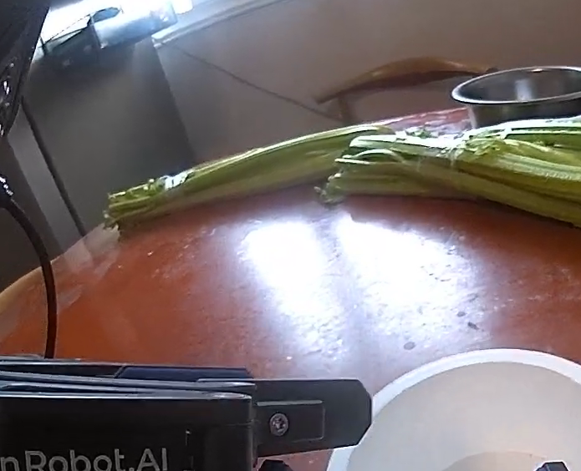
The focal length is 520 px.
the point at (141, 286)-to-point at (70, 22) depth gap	58.5 cm
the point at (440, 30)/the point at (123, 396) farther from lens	the point at (440, 30)
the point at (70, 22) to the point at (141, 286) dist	90.9 cm
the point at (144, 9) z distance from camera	115.7 cm
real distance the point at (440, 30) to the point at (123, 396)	136.7 cm
